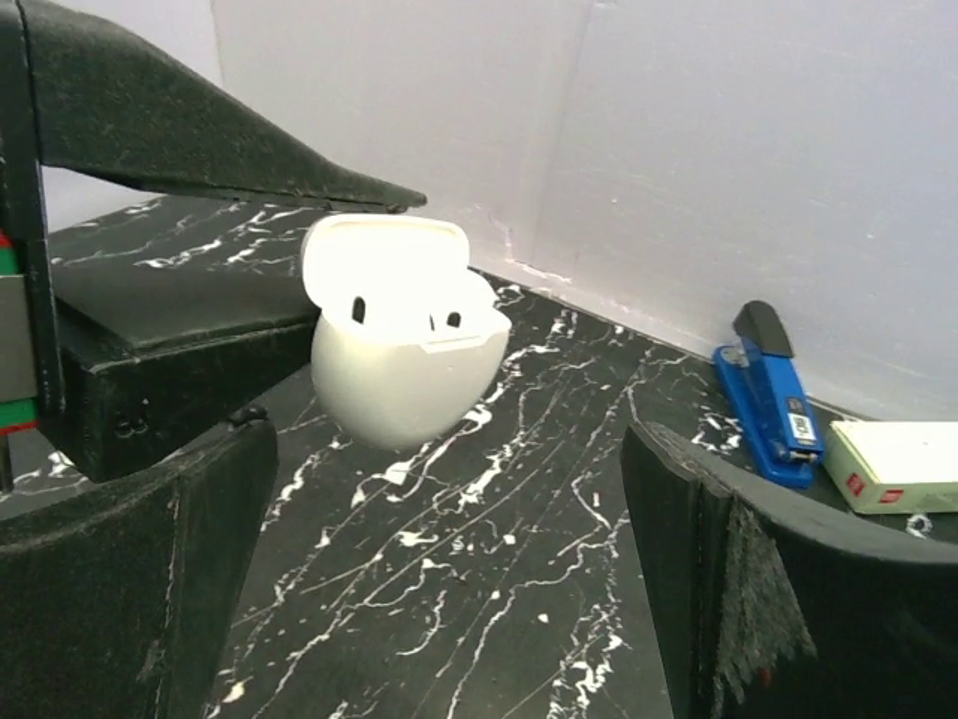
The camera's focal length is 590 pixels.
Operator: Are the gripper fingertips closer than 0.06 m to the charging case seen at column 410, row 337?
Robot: Yes.
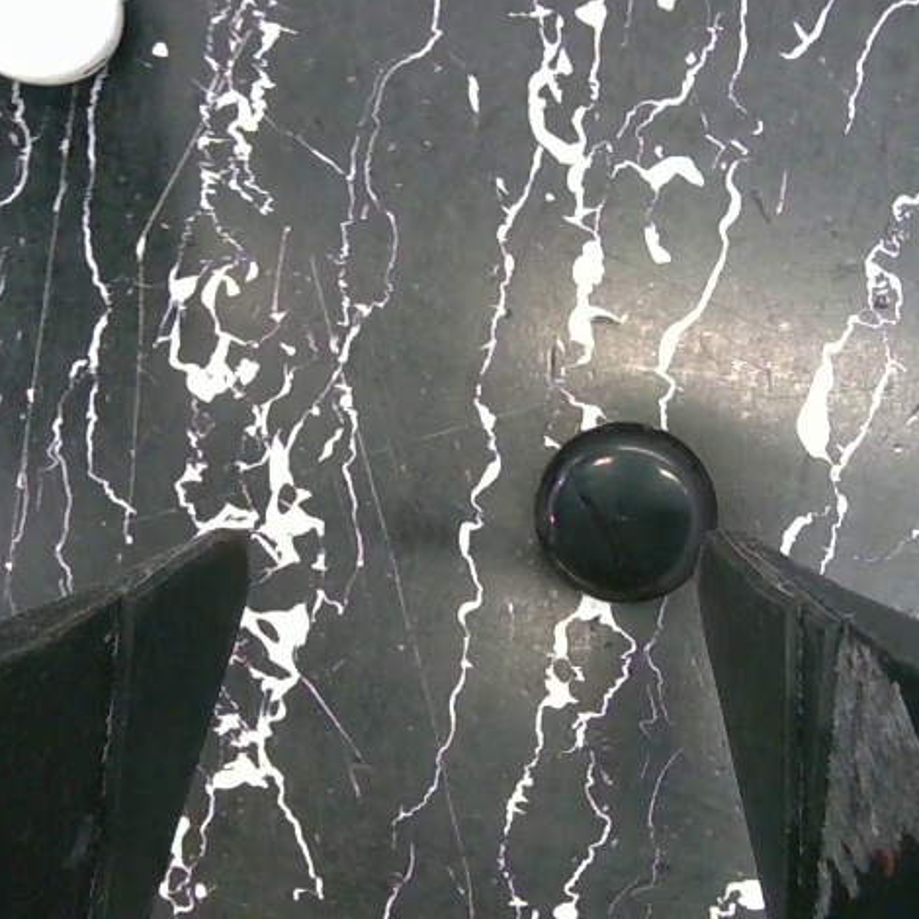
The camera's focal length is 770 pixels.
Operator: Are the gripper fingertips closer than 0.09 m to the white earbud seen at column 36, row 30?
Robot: No.
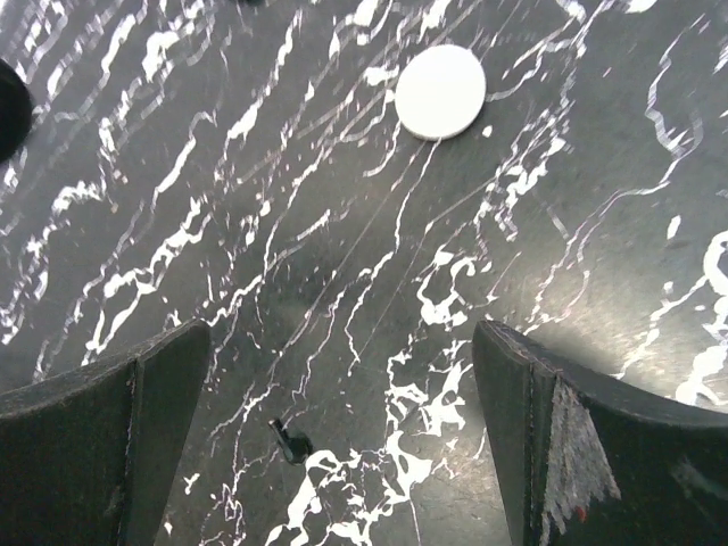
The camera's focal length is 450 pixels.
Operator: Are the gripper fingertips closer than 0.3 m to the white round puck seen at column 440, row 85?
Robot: Yes.
